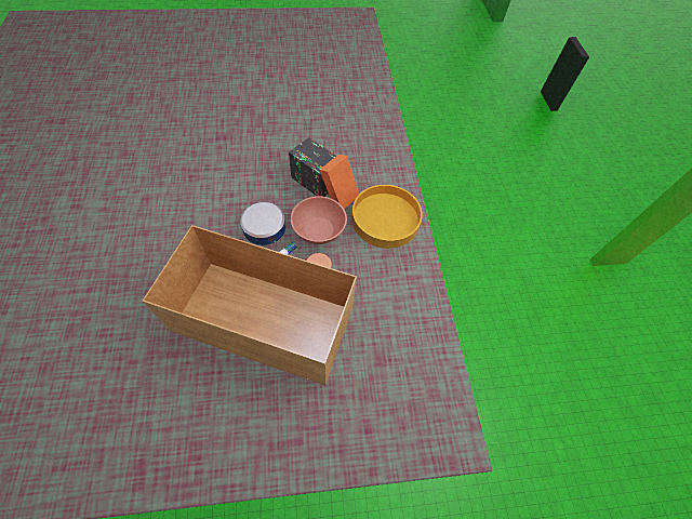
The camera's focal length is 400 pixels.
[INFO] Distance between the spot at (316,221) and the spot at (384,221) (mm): 139
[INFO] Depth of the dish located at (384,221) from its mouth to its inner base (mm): 25
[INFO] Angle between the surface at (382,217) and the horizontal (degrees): 0
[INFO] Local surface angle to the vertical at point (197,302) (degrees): 89
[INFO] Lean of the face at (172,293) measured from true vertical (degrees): 0
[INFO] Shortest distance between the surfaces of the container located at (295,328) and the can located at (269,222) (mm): 65
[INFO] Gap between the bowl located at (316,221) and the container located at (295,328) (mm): 87
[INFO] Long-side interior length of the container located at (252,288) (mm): 278
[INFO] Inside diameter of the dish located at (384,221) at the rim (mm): 134
